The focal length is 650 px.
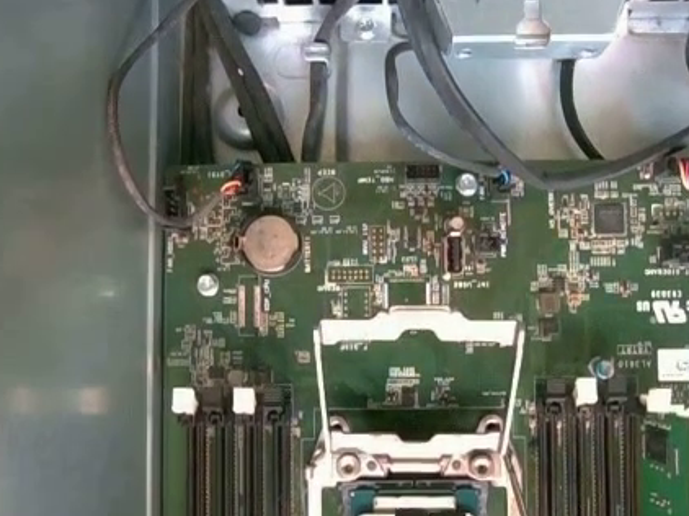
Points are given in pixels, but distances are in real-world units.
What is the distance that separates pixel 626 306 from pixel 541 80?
3.64 inches

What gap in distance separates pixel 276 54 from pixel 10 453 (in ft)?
0.58

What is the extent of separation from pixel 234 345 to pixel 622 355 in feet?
0.46

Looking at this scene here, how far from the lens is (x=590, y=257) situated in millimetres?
229

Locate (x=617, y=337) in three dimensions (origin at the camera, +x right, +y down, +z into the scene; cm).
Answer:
(9.8, 2.8, 22.5)

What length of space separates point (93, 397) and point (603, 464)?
6.62 inches

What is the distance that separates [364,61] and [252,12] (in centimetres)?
4.7

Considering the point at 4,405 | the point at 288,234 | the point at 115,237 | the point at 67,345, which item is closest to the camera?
the point at 4,405

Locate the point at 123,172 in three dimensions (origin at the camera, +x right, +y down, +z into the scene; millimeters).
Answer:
(-68, -26, 207)

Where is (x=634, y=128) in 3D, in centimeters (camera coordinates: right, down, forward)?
(11.3, -5.0, 24.6)

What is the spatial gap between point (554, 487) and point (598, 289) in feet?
0.24

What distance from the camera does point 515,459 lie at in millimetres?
223

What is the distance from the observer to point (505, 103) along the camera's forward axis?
0.25 metres

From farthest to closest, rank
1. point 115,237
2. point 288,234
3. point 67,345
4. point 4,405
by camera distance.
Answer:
point 288,234
point 115,237
point 67,345
point 4,405

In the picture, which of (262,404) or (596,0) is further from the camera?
(262,404)

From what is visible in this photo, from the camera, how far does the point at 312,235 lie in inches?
9.39

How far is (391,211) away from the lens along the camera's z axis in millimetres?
237

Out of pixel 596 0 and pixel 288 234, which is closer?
pixel 596 0

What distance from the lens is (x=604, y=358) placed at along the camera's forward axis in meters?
0.23

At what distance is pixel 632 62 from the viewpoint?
24.8 cm

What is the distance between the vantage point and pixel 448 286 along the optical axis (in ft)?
0.76

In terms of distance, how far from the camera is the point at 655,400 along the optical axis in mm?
203

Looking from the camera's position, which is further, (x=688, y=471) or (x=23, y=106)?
(x=688, y=471)
